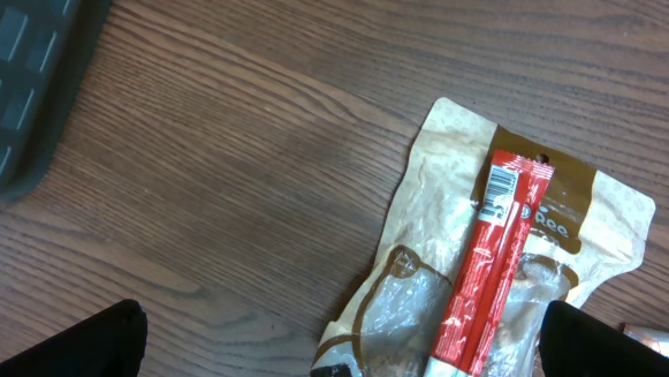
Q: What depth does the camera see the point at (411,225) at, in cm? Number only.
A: 23.4
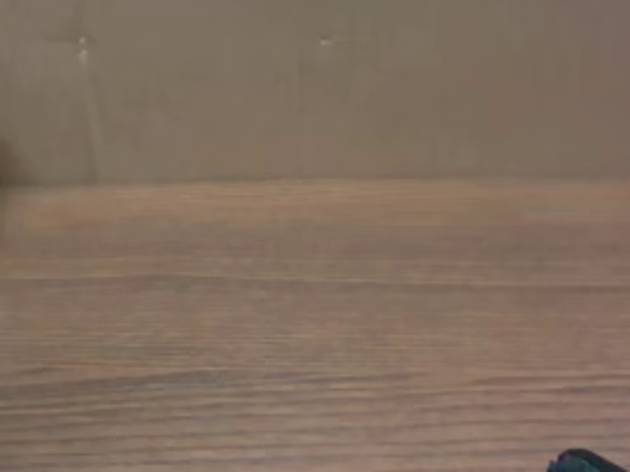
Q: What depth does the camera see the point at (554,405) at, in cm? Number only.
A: 39.4
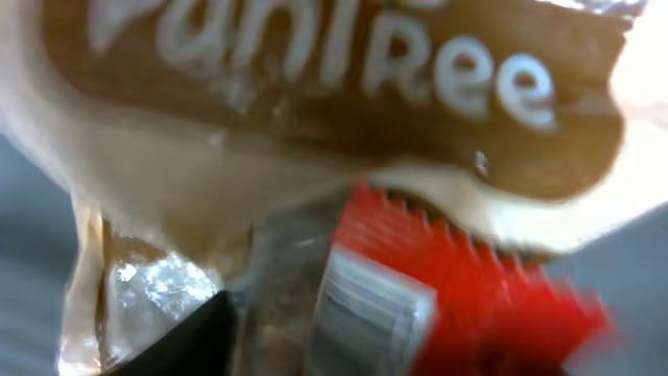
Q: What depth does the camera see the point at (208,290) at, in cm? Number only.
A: 10.5
